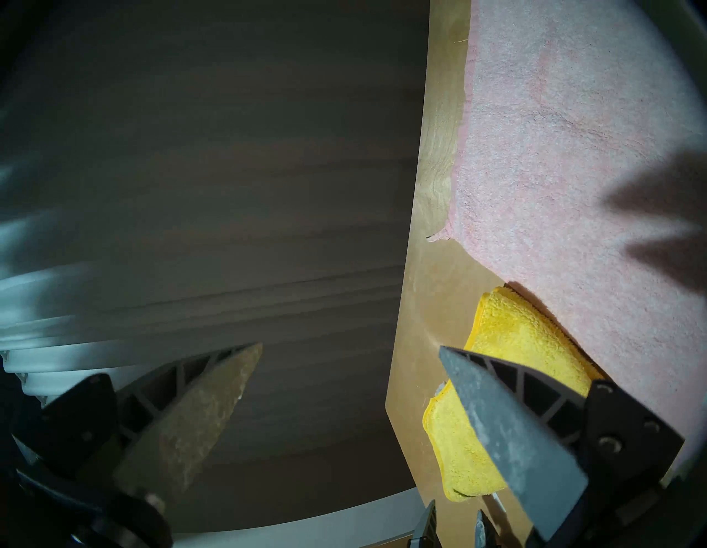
Question: Estimate the distance from the camera to the point at [375, 151].
A: 750.1 centimetres
B: 181.4 centimetres
C: 89.2 centimetres
D: 368.9 centimetres
Answer: C

Question: Estimate the distance from the camera to the point at [478, 267].
A: 30.5 centimetres
B: 46.2 centimetres
Answer: A

Question: Estimate the distance from the camera to the point at [217, 493].
A: 526.3 centimetres
B: 307.7 centimetres
C: 179.9 centimetres
Answer: C

Question: Estimate the distance from the camera to the point at [605, 159].
A: 5.0 centimetres
B: 10.1 centimetres
C: 7.1 centimetres
D: 14.4 centimetres
Answer: D

Question: Estimate the distance from the camera to the point at [123, 135].
A: 101.1 centimetres
B: 154.3 centimetres
C: 43.4 centimetres
D: 66.2 centimetres
Answer: D

